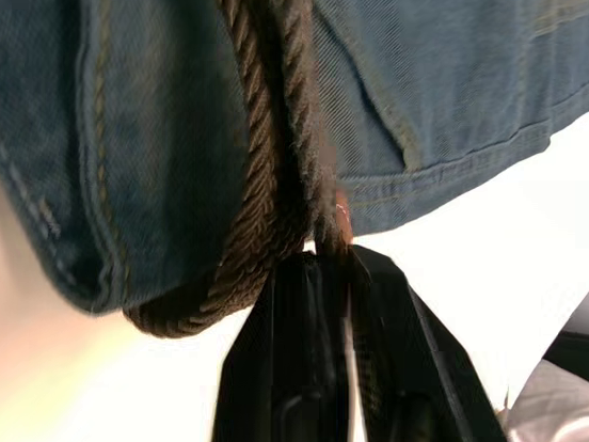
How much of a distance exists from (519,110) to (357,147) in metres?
0.156

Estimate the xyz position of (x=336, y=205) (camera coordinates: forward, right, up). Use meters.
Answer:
(0.090, 0.009, 0.003)

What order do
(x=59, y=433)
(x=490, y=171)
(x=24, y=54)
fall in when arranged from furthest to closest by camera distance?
(x=490, y=171) → (x=59, y=433) → (x=24, y=54)

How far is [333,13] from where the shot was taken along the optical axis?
0.488 ft

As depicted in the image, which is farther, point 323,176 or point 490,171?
point 490,171

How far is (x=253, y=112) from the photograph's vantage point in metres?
0.099

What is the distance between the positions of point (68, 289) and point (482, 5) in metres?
0.231

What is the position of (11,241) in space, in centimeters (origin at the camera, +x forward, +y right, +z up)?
(9.9, -6.7, -0.5)

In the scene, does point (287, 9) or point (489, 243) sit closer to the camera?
point (287, 9)

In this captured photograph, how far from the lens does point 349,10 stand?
15.5cm

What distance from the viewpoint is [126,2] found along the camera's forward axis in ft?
0.317

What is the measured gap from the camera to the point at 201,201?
11.5 centimetres

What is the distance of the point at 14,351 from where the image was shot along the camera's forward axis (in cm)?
10.6

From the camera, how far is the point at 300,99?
9.3 centimetres

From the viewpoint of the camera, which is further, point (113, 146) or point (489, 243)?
point (489, 243)

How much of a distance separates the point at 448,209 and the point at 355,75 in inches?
4.84

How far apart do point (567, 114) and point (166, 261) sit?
34.6 cm

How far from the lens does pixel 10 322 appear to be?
10.4cm

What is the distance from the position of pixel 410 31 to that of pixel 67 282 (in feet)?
0.546

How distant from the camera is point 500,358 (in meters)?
0.364

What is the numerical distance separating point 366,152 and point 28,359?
13.8 centimetres

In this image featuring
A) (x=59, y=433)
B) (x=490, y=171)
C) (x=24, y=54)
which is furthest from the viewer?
(x=490, y=171)

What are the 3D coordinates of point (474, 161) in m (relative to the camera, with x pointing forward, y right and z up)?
(0.242, 0.105, 0.034)
